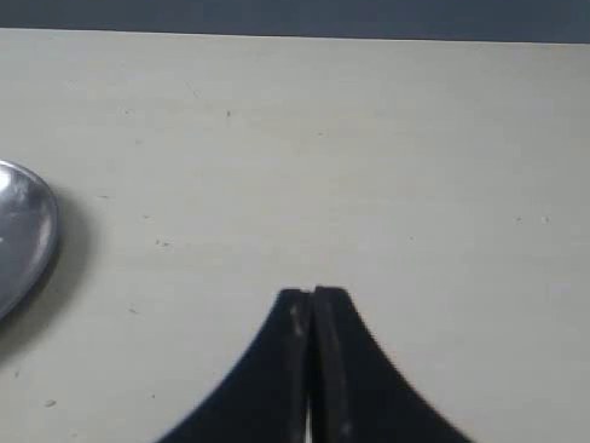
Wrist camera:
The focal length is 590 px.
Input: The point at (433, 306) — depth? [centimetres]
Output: ~35.6 cm
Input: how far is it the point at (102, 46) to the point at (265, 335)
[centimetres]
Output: ~61.2 cm
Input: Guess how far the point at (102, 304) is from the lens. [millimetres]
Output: ~357 mm
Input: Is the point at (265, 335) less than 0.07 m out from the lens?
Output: no
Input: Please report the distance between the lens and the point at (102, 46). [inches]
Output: ~25.1 in
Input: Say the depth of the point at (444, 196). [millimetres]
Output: ~438 mm
